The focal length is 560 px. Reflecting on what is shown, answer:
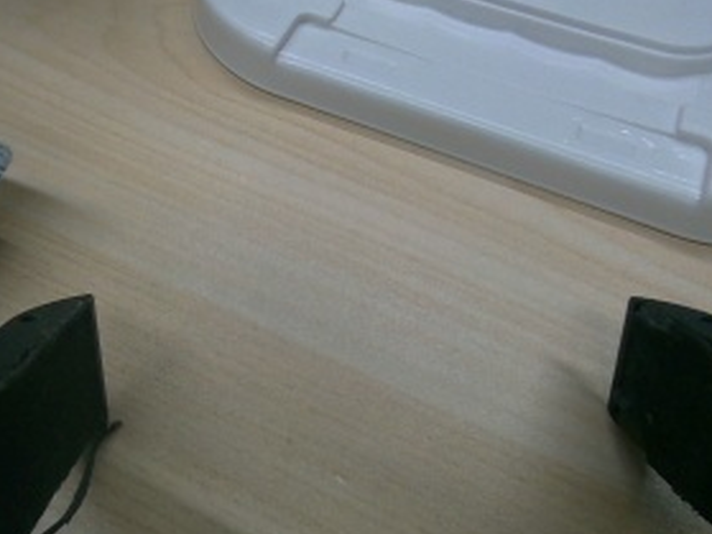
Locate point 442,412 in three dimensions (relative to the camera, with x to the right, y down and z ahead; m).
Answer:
(0.015, 0.026, 0.099)

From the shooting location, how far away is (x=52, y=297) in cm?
10.4

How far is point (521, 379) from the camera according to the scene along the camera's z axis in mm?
103

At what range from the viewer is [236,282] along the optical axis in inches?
4.28

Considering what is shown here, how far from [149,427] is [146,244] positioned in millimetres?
38

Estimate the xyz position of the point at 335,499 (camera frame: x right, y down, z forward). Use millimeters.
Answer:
(-3, 38, 90)

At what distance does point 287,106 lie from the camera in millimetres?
133

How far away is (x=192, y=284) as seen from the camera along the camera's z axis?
0.353 ft

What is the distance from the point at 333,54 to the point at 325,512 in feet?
0.317

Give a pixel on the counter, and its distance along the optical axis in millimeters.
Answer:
[343, 282], 110 millimeters

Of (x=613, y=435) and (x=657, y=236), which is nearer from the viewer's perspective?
(x=613, y=435)

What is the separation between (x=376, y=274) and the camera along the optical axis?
0.112 metres

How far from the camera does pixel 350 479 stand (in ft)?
0.301

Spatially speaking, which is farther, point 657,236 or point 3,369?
point 657,236

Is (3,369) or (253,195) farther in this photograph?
(253,195)

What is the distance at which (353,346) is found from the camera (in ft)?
0.340

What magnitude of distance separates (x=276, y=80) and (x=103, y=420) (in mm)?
85

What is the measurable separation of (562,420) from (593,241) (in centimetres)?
4.0
